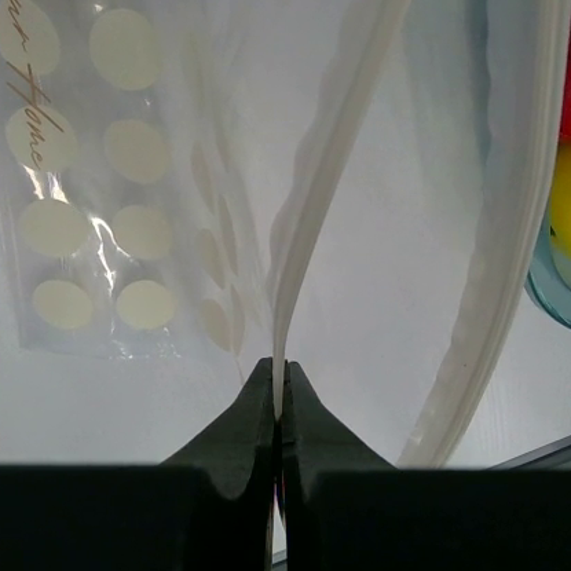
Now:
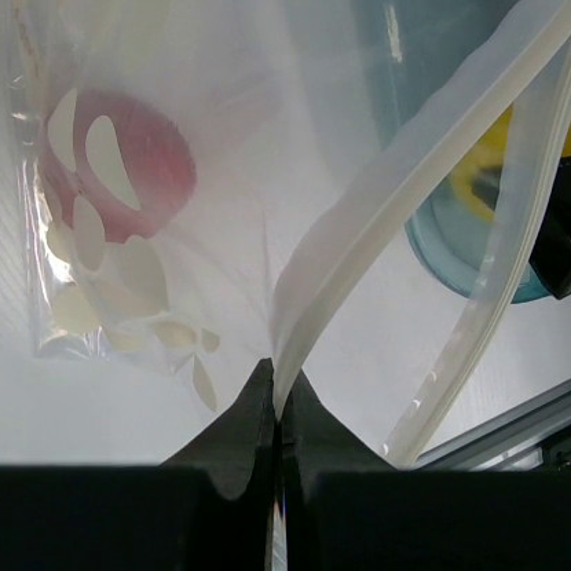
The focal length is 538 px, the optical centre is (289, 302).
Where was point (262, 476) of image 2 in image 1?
on the gripper
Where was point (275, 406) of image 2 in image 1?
on the gripper
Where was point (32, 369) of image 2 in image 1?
[91, 365]
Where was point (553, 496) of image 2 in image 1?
on the gripper
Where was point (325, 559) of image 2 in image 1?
on the gripper
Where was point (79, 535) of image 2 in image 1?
on the gripper
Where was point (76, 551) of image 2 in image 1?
on the gripper
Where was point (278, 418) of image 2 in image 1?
on the gripper
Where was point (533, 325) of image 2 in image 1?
out of view
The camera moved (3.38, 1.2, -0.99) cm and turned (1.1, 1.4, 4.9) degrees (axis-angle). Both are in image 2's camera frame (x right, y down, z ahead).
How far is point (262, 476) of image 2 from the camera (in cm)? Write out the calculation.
In image 1: it moves with the camera, so can't triangulate
Depth by eye ≈ 7.3 cm
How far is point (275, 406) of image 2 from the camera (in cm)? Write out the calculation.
In image 1: it moves with the camera, so can't triangulate
Depth by eye ≈ 10.8 cm
